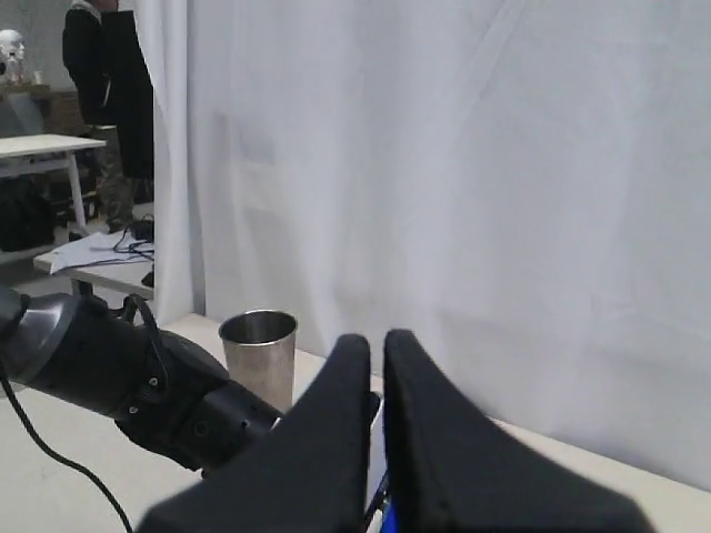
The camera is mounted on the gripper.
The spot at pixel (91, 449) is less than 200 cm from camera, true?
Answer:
yes
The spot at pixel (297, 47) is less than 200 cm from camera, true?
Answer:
yes
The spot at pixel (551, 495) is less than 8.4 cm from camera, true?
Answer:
yes
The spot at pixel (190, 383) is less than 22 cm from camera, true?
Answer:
no
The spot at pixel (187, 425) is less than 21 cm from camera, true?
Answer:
no
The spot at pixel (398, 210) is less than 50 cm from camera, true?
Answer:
no
